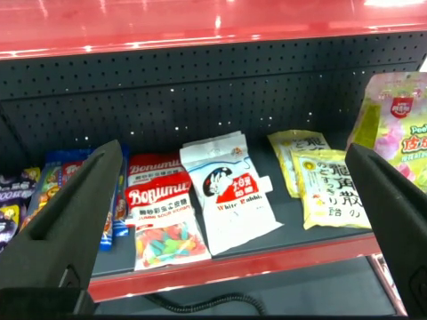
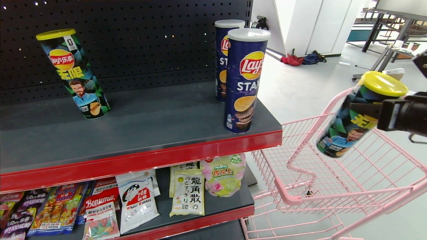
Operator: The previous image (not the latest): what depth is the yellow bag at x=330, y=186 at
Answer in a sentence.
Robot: Looking through the camera, the yellow bag at x=330, y=186 is about 585 mm away.
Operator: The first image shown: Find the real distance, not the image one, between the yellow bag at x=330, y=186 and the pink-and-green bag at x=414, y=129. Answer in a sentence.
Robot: The estimated distance from the pink-and-green bag at x=414, y=129 to the yellow bag at x=330, y=186 is 176 mm.
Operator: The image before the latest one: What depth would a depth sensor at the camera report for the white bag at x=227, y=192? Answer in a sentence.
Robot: The camera is separated from the white bag at x=227, y=192 by 557 mm.
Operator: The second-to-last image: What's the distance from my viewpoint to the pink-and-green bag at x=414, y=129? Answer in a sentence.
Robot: Along the camera's viewing axis, the pink-and-green bag at x=414, y=129 is 514 mm out.
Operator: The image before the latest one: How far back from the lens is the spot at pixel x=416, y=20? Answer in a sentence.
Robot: Looking through the camera, the spot at pixel x=416, y=20 is about 226 mm away.
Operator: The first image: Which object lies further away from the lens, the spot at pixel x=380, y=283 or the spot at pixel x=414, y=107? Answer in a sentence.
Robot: Of the spot at pixel x=380, y=283 and the spot at pixel x=414, y=107, the more distant from the viewpoint is the spot at pixel x=380, y=283.
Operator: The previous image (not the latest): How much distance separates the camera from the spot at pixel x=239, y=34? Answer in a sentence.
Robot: In camera coordinates, the spot at pixel x=239, y=34 has a depth of 213 mm.
